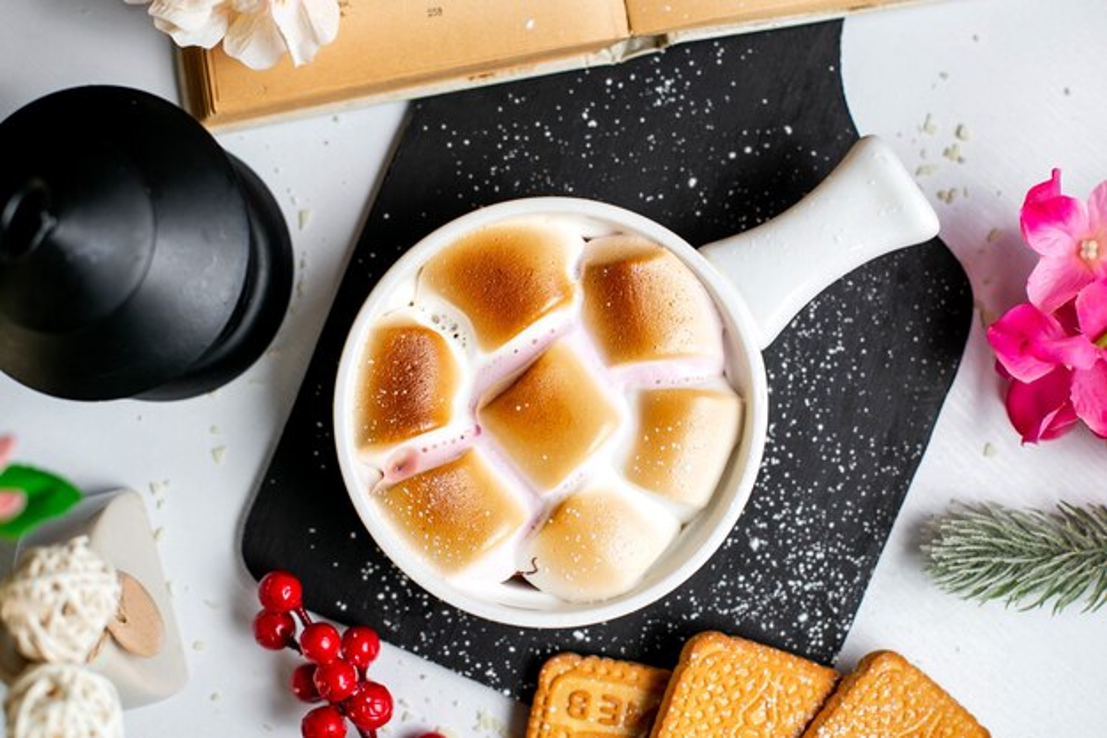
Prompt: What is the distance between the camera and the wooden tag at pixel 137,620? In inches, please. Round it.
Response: 21in.

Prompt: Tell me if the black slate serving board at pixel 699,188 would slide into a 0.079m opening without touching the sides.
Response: No.

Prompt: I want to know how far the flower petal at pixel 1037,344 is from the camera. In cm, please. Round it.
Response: 56cm.

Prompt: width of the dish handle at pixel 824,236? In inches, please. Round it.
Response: 1in.

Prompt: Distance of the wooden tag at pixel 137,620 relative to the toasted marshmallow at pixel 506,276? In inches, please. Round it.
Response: 5in.

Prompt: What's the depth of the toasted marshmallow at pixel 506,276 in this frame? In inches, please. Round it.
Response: 21in.

